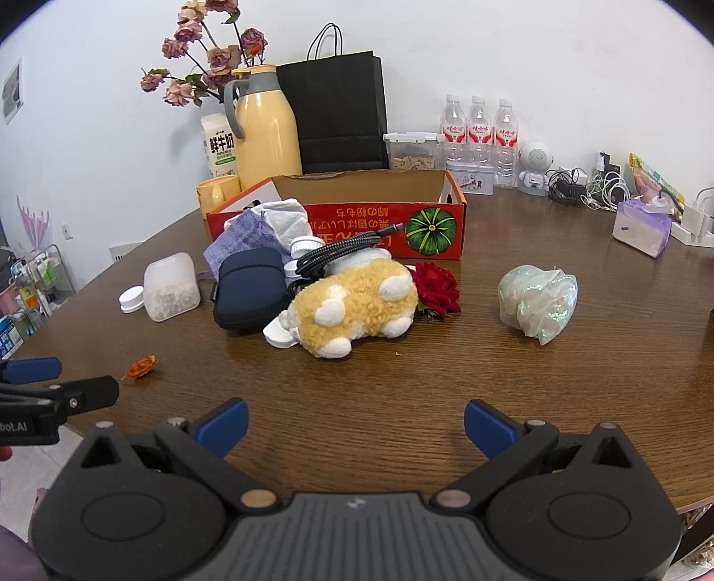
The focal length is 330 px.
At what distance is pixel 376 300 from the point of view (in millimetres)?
242

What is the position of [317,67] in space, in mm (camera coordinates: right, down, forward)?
(-88, -570, 578)

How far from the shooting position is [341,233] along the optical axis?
381mm

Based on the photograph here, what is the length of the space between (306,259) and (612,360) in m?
0.29

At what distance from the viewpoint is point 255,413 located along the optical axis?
217mm

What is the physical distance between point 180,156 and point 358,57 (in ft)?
2.18

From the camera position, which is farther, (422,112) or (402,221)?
(422,112)

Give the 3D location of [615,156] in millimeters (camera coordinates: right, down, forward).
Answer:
(676, -435, 587)

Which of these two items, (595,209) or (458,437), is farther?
(595,209)

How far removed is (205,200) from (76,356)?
0.44 metres

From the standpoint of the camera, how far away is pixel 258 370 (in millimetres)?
252

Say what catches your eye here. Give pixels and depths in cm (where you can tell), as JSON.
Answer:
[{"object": "yellow plush toy", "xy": [354, 303], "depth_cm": 23.9}, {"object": "red cardboard box", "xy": [358, 218], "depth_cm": 36.7}, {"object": "black cable", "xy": [343, 249]}, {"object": "iridescent bag", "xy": [538, 303], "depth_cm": 22.6}, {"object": "tissue pack", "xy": [639, 228]}, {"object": "snack tub", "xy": [410, 150], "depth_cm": 63.2}]

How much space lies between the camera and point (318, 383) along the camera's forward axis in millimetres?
236

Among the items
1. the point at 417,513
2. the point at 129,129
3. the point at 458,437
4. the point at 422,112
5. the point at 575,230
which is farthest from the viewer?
the point at 129,129

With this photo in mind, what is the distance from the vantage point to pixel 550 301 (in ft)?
0.72

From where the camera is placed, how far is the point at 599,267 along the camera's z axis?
356 millimetres

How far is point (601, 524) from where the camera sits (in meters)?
0.04

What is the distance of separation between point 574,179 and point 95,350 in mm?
947
